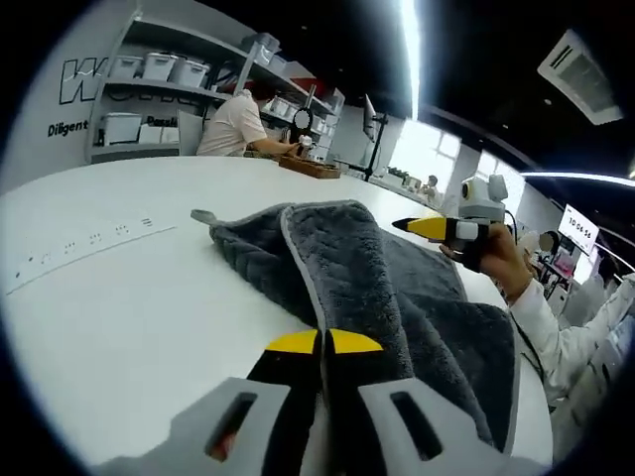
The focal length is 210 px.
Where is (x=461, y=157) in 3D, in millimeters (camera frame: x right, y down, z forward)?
(3700, -2121, 4322)

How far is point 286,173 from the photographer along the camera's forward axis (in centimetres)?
88.4

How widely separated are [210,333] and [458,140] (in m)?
6.153

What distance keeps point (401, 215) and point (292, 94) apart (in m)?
3.367

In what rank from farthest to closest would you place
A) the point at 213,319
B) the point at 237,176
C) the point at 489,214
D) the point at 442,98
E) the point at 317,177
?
the point at 442,98 > the point at 317,177 > the point at 237,176 > the point at 489,214 > the point at 213,319

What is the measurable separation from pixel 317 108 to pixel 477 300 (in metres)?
4.439

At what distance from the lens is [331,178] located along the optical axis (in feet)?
3.708

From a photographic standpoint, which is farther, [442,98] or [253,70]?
[442,98]

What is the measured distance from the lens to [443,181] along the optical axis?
4.707m

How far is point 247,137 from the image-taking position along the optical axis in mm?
1108

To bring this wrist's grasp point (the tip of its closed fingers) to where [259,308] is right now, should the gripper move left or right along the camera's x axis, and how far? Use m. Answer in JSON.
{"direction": "left", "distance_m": 0.050}

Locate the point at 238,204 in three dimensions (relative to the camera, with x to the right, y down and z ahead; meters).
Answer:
(-0.157, -0.062, 0.370)

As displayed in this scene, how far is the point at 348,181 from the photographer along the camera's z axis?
4.133 feet

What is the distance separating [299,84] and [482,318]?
4626mm

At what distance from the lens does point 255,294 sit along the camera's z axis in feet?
0.590

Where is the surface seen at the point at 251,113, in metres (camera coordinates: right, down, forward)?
(-0.422, -0.747, 1.052)

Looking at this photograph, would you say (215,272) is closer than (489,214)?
Yes

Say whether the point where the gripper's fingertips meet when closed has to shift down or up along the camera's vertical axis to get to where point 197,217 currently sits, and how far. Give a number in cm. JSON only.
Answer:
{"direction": "up", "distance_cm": 7.3}

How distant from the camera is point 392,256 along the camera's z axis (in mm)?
354

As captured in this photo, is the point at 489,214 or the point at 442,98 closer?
the point at 489,214

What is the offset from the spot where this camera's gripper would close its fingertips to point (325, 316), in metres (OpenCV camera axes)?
(0.005, 0.002, 0.008)

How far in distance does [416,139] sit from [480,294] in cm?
564.3

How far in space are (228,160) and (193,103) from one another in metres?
2.001

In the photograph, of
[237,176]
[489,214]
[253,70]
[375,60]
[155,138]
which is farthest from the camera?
[375,60]

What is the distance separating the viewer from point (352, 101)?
4.941m

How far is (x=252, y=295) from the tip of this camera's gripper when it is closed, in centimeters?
8.1

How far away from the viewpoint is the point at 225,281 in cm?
18.1
